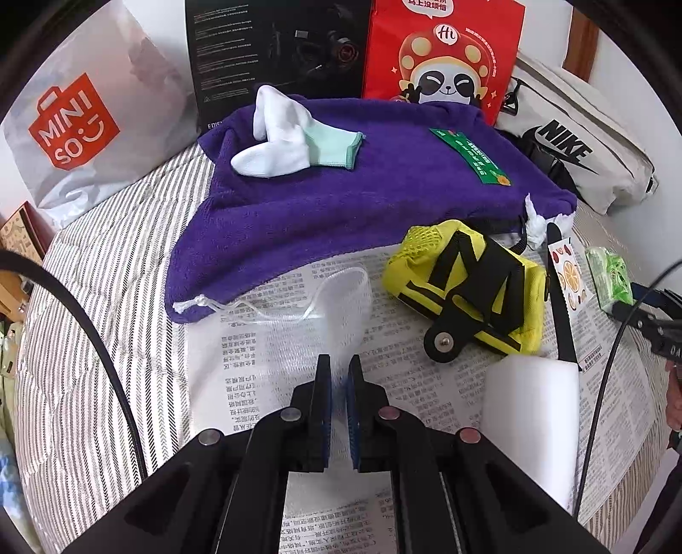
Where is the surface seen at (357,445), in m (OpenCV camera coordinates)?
(0.006, 0.046, 0.071)

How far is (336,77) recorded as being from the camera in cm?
23.9

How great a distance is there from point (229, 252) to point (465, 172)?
242 mm

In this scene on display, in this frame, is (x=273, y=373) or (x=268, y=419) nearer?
(x=268, y=419)

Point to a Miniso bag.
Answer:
(85, 119)

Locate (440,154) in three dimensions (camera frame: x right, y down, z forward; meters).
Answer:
(0.117, -0.158, 0.247)

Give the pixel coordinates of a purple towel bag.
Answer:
(341,192)

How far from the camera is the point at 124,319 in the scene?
134 millimetres

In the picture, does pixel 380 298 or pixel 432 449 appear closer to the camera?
pixel 432 449

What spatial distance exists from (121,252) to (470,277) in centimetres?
26.0

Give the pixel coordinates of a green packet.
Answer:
[469, 158]

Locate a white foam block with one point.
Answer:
(533, 426)

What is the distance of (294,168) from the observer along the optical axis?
181 mm

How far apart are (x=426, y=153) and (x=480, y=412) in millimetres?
255

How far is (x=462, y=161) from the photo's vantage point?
0.243 metres

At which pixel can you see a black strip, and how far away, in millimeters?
[561, 307], 152 millimeters

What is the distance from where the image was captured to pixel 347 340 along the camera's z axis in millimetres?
132

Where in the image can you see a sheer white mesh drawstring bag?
(337, 298)

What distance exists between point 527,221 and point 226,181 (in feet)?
0.768

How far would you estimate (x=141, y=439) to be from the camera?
97 mm

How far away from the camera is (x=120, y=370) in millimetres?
115

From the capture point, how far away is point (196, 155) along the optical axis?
0.791ft

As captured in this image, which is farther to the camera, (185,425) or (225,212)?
(225,212)
